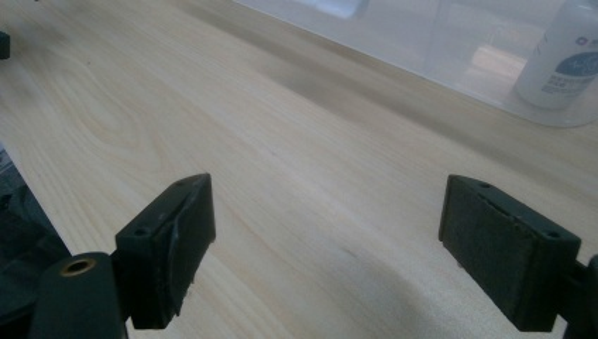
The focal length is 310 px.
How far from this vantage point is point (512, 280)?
70 mm

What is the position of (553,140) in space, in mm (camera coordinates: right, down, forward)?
(134, -15, 160)

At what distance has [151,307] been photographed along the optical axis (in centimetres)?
6.7

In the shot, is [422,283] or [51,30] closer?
[422,283]

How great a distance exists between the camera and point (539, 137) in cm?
16.2

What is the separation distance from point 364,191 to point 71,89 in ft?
0.784

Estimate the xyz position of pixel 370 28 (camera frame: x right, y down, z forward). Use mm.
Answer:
(54, -105, 229)

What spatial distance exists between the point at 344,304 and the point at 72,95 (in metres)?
0.249

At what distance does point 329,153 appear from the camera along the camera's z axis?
0.174m

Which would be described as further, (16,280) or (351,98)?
(16,280)

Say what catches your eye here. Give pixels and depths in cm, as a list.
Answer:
- white bottle [563, 54]: 14.8 cm

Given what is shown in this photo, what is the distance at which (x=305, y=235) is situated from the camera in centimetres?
15.0

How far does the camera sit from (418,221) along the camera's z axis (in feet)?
0.479

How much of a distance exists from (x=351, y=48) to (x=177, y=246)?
19.5 centimetres

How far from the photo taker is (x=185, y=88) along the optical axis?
0.221m

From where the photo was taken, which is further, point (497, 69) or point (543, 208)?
point (497, 69)

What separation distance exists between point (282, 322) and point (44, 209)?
157 mm

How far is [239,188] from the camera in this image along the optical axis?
16.9 cm
